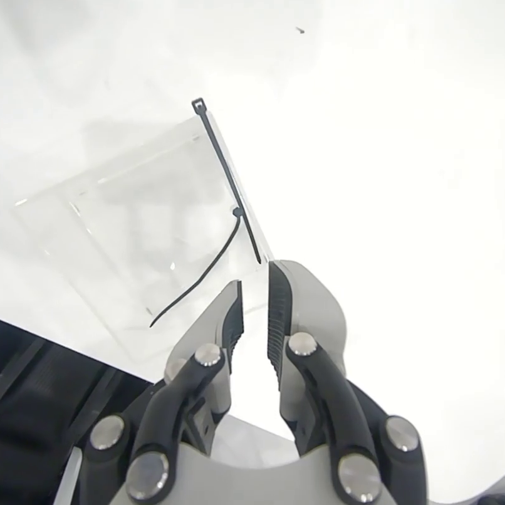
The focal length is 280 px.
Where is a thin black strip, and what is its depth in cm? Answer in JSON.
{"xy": [198, 105], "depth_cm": 14.7}
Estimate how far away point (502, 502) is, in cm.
148.6
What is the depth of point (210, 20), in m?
0.135
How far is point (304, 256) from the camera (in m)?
0.188
